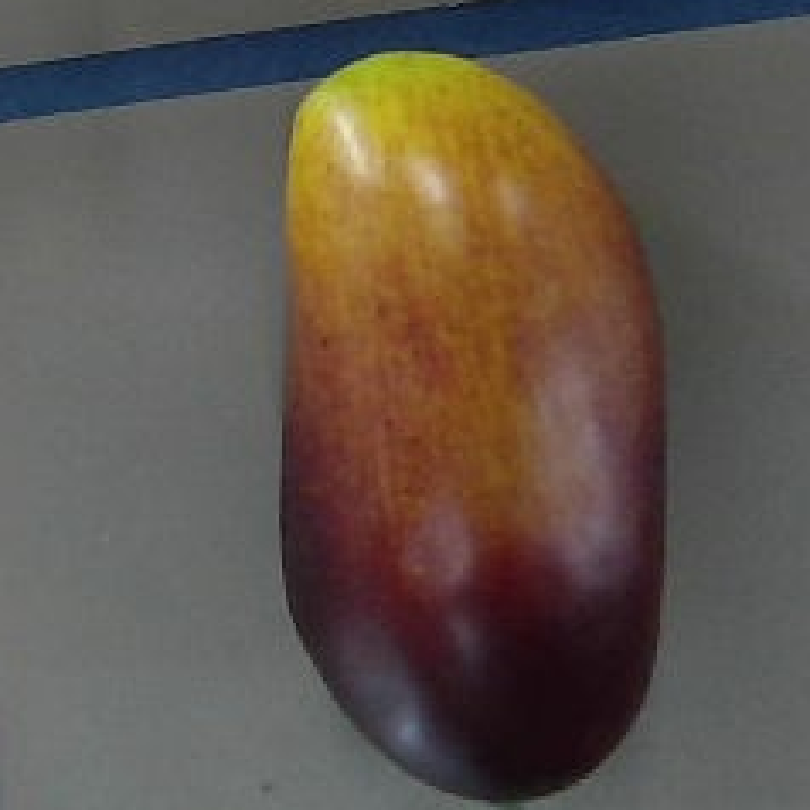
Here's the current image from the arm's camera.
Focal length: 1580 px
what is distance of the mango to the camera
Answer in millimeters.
Its depth is about 224 mm.
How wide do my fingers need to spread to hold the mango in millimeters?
56 mm, roughly.
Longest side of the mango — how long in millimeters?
Somewhere around 108 mm.
